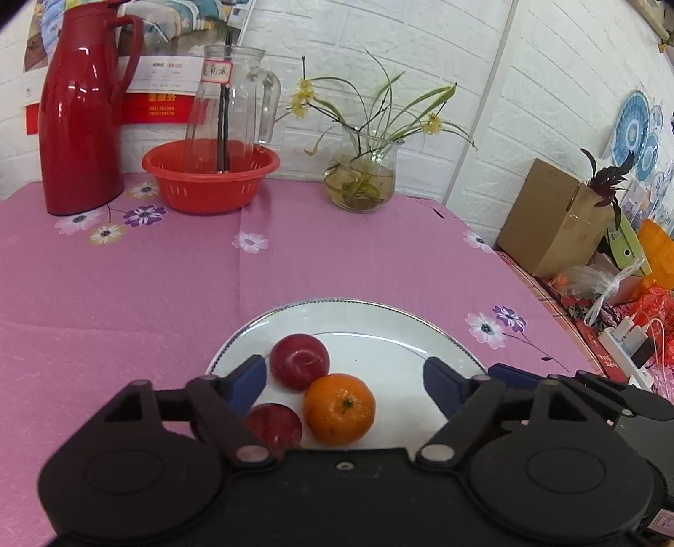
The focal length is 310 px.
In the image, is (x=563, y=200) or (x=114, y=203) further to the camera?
(x=563, y=200)

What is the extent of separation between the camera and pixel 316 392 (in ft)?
0.532

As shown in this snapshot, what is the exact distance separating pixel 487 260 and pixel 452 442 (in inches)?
17.16

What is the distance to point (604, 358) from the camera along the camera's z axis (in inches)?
18.35

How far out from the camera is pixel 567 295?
58.0 centimetres

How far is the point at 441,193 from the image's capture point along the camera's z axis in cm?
60.7

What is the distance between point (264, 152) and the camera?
1.306ft

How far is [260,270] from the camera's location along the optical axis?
29.5 centimetres

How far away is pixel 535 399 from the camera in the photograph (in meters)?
0.075

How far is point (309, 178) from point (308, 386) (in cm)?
42.0

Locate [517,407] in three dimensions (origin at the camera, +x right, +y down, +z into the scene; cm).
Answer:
(5.2, 3.6, 7.9)

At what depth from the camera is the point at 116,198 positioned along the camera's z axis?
34.0 cm

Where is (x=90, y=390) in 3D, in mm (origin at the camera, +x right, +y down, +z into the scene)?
(-173, 69, 151)

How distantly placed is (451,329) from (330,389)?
176 millimetres

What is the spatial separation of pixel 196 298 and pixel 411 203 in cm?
42.2

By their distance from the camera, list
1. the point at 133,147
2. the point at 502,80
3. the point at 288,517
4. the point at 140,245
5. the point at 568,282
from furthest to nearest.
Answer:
the point at 568,282 > the point at 502,80 > the point at 133,147 > the point at 140,245 > the point at 288,517

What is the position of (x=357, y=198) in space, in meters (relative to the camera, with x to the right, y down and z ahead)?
(0.016, -0.128, 0.436)

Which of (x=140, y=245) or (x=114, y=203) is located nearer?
(x=140, y=245)

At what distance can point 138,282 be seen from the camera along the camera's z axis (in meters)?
0.239

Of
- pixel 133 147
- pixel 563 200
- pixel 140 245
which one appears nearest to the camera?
pixel 140 245

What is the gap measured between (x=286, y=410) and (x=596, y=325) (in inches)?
30.23

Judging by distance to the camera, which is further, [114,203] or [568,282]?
[568,282]

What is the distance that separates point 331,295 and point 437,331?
0.344ft
